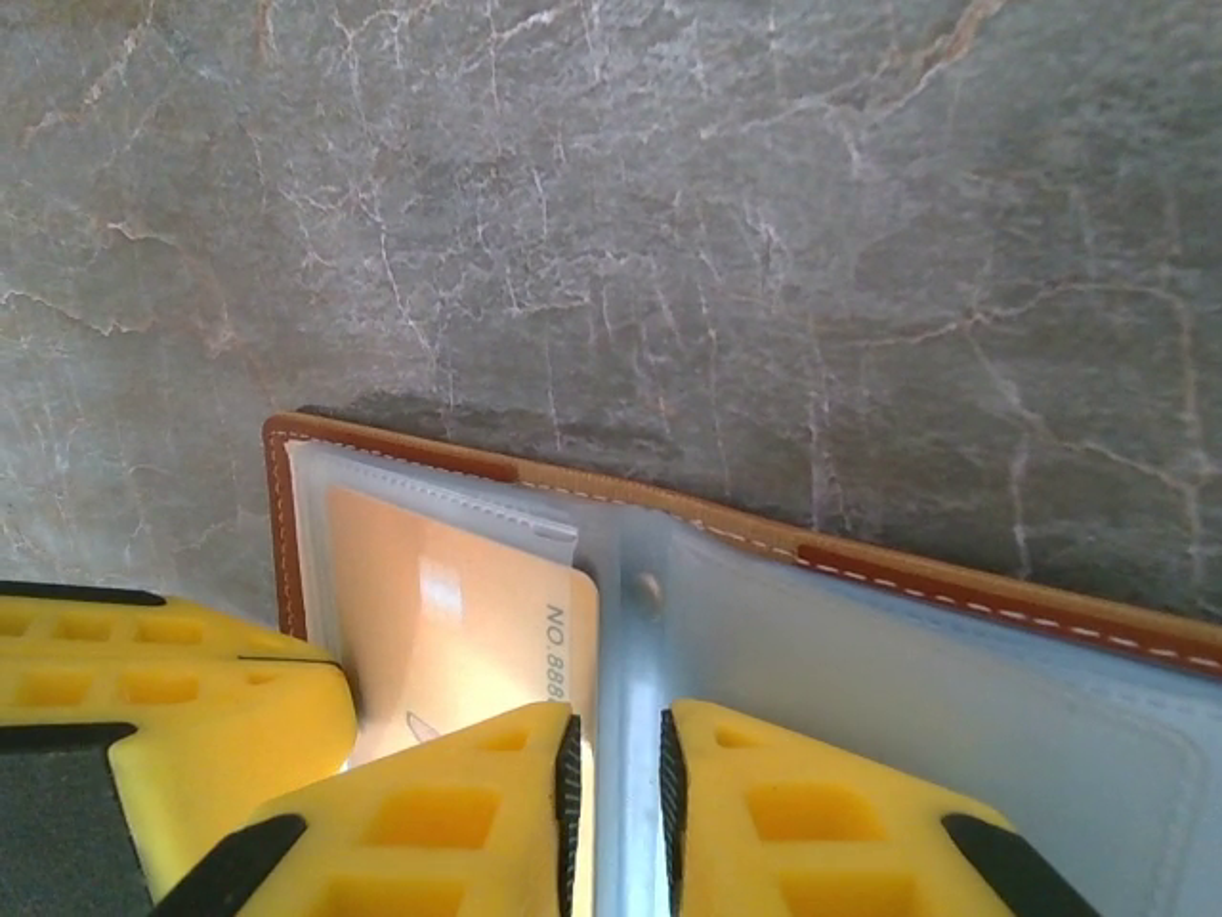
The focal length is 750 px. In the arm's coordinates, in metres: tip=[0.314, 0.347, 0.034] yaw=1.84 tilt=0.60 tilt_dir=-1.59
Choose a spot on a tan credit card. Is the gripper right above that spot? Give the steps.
Tan credit card: at (464, 629)
Going straight down, the gripper lands at: (629, 725)
Gap right in the picture ≈ -0.028 m
Gap up in the picture ≈ 0.006 m
Picture right, in the arm's axes = (cos(yaw), sin(yaw)) = (cos(1.84), sin(1.84)) = (-0.266, 0.964)
Picture up, in the arm's axes = (-sin(yaw), cos(yaw)) = (-0.964, -0.266)
Move = gap right · picture right + gap up · picture up = -0.028 · (-0.266, 0.964) + 0.006 · (-0.964, -0.266) = (0.002, -0.029) m
Goal = tip + move = (0.314, 0.347) + (0.002, -0.029) = (0.316, 0.318) m
Length of the move = √(0.002² + (-0.029)²) = 0.029 m
Lined up (within 0.02 m)? 0.029 ≥ 0.02, so no
